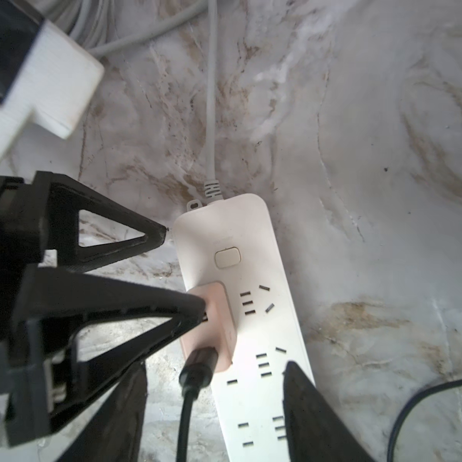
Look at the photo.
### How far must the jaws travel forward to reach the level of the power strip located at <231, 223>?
approximately 0.105 m

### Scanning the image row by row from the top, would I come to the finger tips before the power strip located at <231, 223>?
no

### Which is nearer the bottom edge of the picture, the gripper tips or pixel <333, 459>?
pixel <333, 459>

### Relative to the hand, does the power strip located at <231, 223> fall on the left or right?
right

